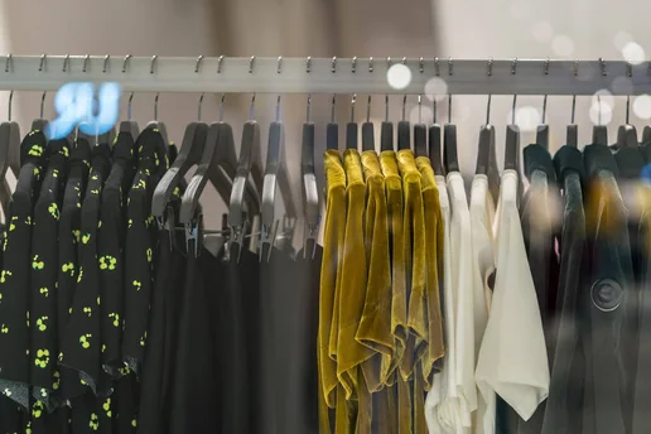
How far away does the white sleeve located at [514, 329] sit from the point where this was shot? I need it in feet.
approx. 5.4 feet
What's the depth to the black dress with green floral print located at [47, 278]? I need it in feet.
approx. 5.6 feet
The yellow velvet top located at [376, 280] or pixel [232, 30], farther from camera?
pixel [232, 30]
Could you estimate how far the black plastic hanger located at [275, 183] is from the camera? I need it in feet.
approx. 5.8 feet
